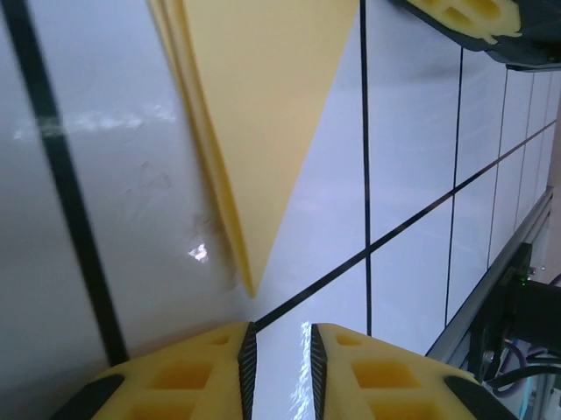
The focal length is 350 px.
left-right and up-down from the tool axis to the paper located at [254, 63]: left: 0.8 cm; up: 6.7 cm
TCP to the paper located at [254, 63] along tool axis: 2.6 cm
